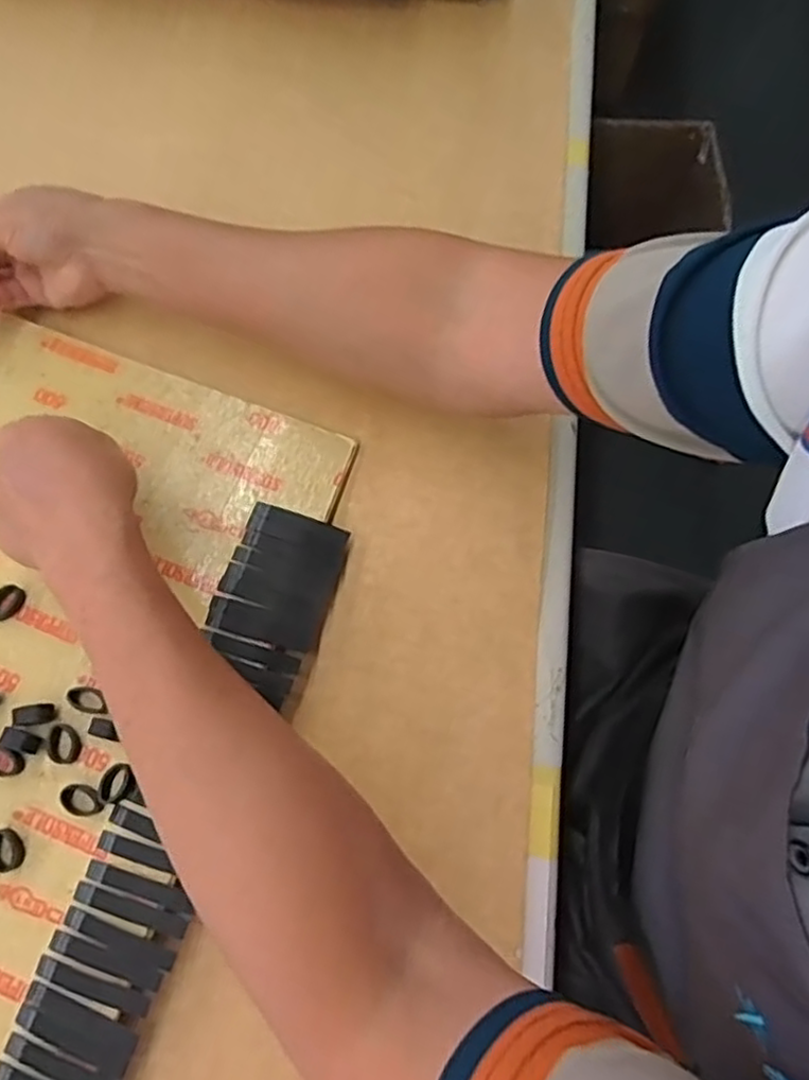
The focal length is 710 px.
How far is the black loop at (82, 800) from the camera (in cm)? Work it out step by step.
Edge pixels: (60, 802), (104, 802)
Actual size ≈ 2.3 cm
Size in the image = 104 − 60 = 44 px
Depth = focal length × actual size / size in the image = 710 × 2.3 / 44 = 37.1 cm
